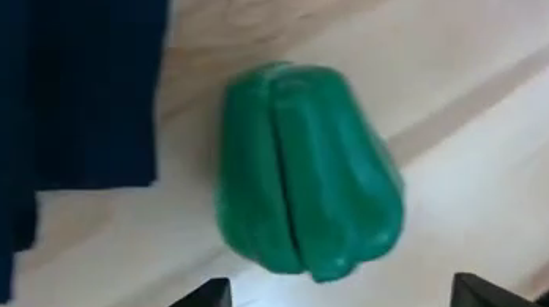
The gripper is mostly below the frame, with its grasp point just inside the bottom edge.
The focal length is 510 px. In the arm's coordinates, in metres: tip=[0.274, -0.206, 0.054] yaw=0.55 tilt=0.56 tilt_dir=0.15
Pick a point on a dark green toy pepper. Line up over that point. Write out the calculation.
Dark green toy pepper: at (306, 192)
Where the gripper would land: (309, 267)
Error right in the image ~ 0.003 m
Error up in the image ~ 0.016 m
Image right, in the arm's axes = (cos(yaw), sin(yaw)) = (cos(0.55), sin(0.55)) = (0.853, 0.523)
Image up, in the arm's axes = (-sin(yaw), cos(yaw)) = (-0.523, 0.853)
Move = error right * image right + error up * image up = 0.003 * (0.853, 0.523) + 0.016 * (-0.523, 0.853) = (-0.006, 0.015) m
Target = tip + move = (0.274, -0.206) + (-0.006, 0.015) = (0.268, -0.191) m
Distance to move = sqrt((-0.006)**2 + 0.015**2) = 0.016 m
Lined up before moving (within 0.02 m)? 0.016 < 0.02, so yes
